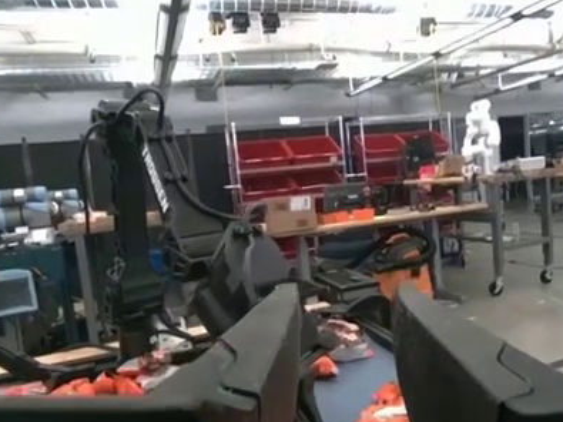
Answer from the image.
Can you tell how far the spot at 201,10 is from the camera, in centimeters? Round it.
Roughly 435 cm from the viewpoint.
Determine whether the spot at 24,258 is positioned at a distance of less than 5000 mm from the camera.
Yes.
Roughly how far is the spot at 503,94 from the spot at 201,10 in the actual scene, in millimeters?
Straight line: 3610 mm.
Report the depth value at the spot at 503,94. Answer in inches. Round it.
Depth: 214 in.
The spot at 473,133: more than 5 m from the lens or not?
No.
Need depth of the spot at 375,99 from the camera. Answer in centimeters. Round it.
531 cm from the camera.
